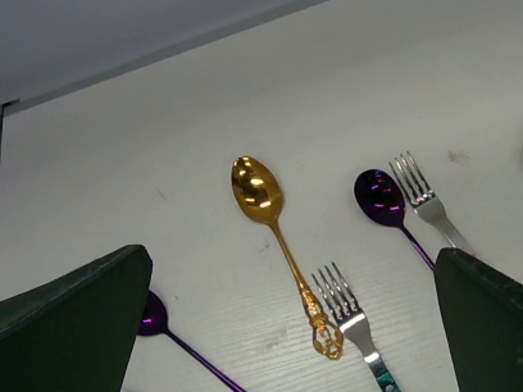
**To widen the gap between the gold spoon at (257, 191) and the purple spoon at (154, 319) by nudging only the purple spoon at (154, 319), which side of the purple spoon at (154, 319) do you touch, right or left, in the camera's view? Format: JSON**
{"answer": "right"}

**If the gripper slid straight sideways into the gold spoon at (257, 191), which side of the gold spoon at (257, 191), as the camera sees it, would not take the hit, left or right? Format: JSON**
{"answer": "left"}

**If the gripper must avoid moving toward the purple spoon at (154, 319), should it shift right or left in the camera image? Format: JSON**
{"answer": "right"}

